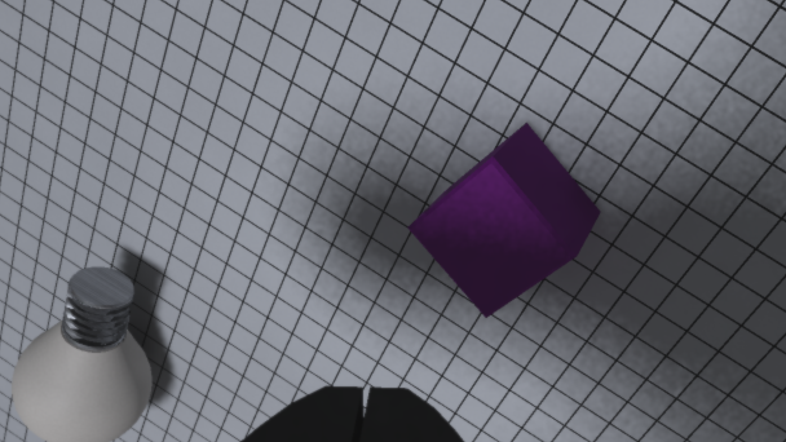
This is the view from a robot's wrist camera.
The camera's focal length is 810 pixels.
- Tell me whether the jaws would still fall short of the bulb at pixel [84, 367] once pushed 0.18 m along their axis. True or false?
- false
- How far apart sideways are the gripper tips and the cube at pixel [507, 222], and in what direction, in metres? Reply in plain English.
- It's 0.024 m right.
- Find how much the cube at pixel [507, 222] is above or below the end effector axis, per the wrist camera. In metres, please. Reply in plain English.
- Shift 0.016 m up to line up.
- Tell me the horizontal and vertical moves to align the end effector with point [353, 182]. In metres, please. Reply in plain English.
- 0.010 m left and 0.010 m up should do it.
